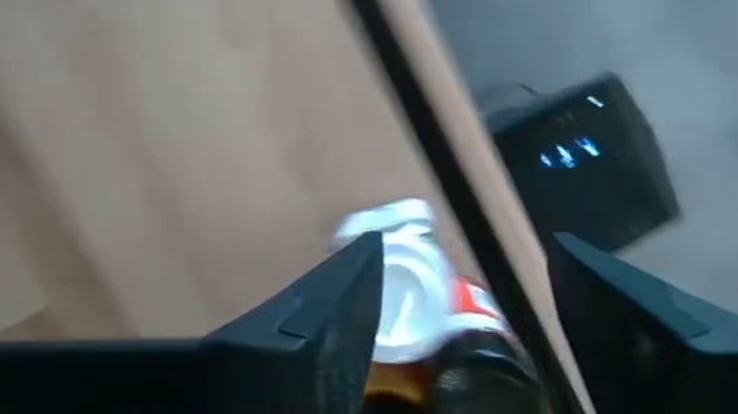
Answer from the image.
- the white lid located at [417, 269] left-right relation to gripper: Left
